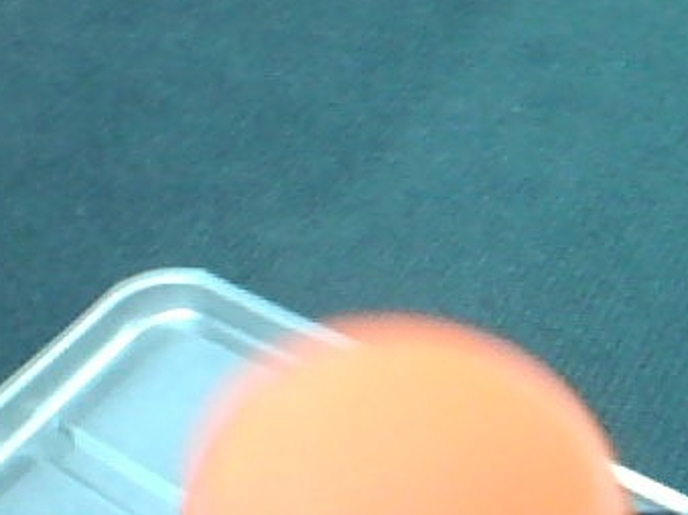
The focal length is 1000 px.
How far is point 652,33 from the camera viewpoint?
0.302m

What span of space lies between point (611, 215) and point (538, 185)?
2.1cm

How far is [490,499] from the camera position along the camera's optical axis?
82mm

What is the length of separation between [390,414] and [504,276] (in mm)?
149

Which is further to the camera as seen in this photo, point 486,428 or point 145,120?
point 145,120

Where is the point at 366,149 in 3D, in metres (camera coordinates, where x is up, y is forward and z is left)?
(0.030, 0.273, -0.006)

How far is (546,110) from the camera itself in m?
0.279

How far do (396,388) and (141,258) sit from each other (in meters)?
0.167

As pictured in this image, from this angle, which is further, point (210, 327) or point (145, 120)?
point (145, 120)

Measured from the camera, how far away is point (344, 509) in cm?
8.2

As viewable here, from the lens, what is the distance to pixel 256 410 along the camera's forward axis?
89 millimetres

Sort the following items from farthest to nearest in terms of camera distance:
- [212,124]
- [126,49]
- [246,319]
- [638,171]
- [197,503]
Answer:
[126,49] > [212,124] > [638,171] > [246,319] > [197,503]

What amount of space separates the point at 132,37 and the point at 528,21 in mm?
126

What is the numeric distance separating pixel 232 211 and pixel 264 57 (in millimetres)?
72

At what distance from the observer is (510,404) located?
0.089 m

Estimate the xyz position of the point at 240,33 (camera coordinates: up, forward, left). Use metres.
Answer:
(0.072, 0.323, 0.033)

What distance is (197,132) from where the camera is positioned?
28.5 cm

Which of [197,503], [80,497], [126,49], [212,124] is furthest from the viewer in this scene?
[126,49]

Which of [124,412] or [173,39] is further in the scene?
[173,39]

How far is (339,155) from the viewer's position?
272 mm

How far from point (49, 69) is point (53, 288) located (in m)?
0.102

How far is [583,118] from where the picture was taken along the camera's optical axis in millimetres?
275

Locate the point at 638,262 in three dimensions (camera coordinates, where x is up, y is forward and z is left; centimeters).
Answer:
(-0.1, 23.3, -6.8)
